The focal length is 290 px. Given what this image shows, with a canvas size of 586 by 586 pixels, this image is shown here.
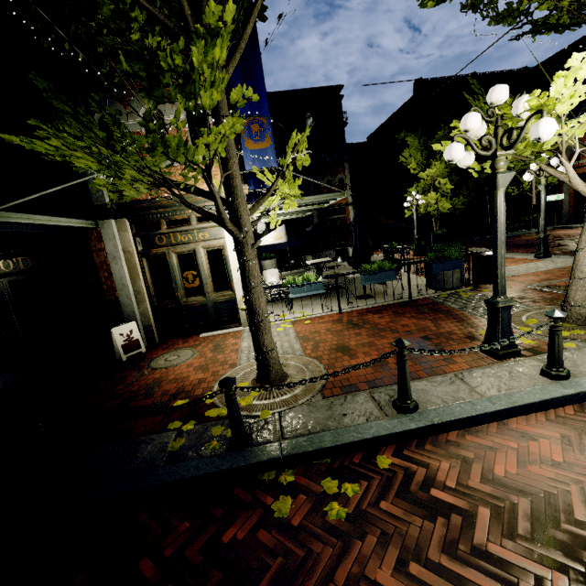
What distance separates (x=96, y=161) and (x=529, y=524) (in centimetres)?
495

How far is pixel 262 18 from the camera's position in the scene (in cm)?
542

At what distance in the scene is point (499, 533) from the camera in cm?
219

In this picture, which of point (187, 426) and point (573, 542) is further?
point (187, 426)

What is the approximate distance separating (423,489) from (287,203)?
5.13 metres

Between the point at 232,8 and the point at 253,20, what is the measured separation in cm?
174

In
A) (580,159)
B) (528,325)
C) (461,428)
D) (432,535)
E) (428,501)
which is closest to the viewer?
(432,535)

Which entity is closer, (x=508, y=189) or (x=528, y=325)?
(x=528, y=325)

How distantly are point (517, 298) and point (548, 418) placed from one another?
15.1ft

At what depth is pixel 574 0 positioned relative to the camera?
14.7 ft

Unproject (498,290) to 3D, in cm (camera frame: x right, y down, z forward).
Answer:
(297, -3, 424)

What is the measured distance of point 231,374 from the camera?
5102mm

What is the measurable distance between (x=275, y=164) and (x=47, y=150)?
17.2 feet

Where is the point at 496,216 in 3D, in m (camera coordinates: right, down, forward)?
(2.82, -1.06, 4.05)

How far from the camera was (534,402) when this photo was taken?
3312 millimetres

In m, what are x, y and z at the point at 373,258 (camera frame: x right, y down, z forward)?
(3.13, -1.34, 11.46)

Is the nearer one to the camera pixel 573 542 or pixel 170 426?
pixel 573 542

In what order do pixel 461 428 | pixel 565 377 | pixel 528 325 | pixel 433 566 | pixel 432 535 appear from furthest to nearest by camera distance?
pixel 528 325, pixel 565 377, pixel 461 428, pixel 432 535, pixel 433 566

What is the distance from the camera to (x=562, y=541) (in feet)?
6.81

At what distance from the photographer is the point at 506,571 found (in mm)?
1954

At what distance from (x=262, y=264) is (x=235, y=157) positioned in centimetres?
1363

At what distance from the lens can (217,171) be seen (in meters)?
6.99

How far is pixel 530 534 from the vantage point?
215cm
